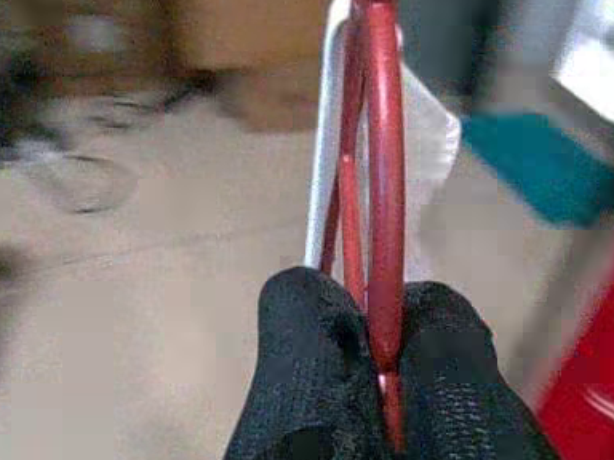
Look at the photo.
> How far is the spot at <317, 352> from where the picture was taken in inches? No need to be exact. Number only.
3
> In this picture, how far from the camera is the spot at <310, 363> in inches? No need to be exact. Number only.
3
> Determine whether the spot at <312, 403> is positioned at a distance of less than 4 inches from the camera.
yes
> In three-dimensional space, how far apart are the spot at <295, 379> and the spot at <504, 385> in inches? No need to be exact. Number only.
1
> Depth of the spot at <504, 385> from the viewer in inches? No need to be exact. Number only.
3
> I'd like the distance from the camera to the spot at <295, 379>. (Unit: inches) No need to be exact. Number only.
3
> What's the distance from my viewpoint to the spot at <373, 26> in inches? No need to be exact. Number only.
3
